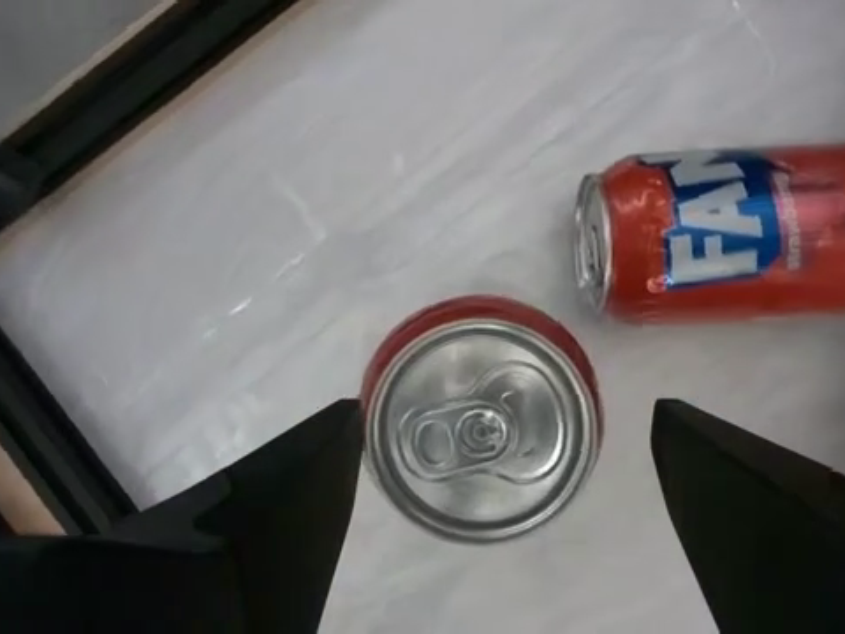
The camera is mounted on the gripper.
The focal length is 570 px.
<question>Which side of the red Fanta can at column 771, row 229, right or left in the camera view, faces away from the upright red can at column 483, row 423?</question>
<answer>Right.</answer>
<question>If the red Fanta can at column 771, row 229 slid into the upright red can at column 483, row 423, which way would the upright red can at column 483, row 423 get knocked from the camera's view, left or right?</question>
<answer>Left.</answer>
